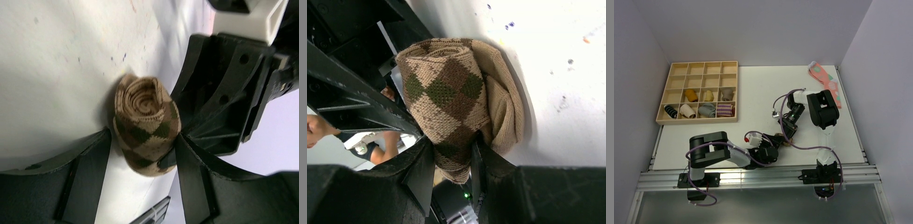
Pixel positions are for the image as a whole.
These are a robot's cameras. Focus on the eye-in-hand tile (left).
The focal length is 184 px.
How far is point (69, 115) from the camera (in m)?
0.109
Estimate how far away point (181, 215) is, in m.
0.563
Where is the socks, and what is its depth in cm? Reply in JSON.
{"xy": [147, 125], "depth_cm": 12.6}
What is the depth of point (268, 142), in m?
0.535
